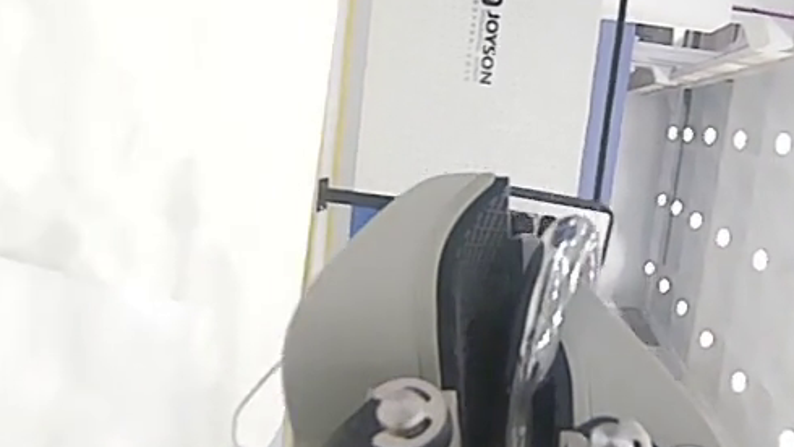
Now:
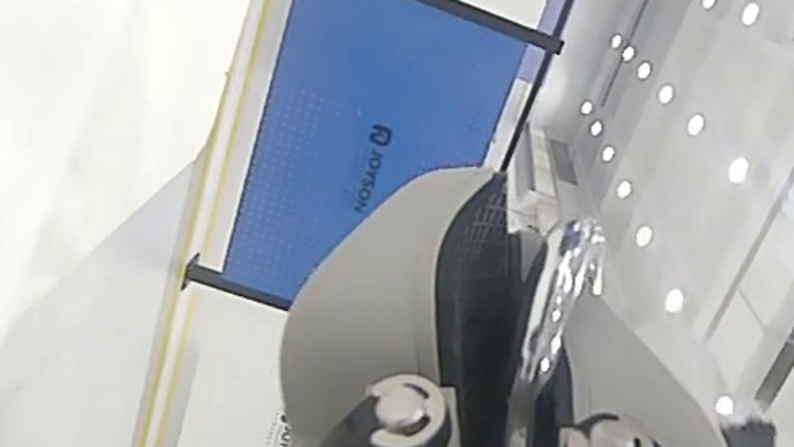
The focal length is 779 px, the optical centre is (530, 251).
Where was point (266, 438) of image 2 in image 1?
out of view
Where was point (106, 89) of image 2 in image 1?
[195, 413]
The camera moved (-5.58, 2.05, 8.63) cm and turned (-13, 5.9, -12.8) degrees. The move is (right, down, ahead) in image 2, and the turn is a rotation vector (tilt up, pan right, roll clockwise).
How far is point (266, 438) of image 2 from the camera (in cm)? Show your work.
Match in image 1: out of view, so can't triangulate
Estimated depth ~ 382.2 cm
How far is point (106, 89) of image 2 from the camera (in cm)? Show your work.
Match in image 1: (195, 413)
Lens distortion: too large to triangulate
Estimated depth ~ 38.0 cm
